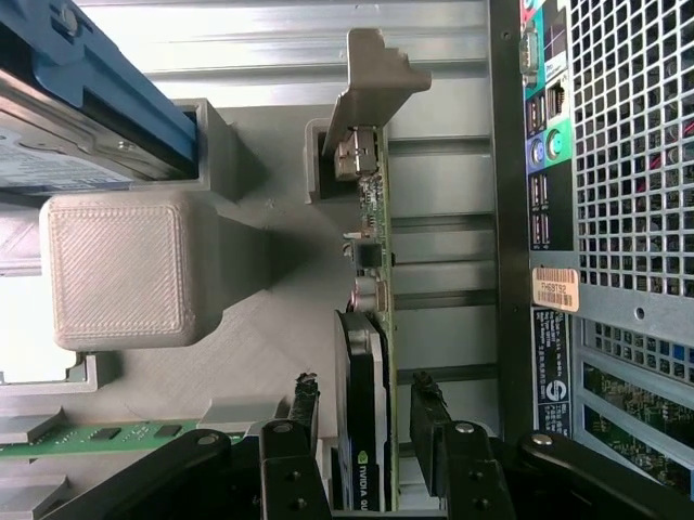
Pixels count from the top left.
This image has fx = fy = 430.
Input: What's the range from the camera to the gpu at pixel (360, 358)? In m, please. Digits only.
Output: 0.140
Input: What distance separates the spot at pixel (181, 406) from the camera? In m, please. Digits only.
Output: 0.216
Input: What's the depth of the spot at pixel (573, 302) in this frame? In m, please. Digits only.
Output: 0.172
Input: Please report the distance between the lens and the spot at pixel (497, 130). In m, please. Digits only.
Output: 0.204
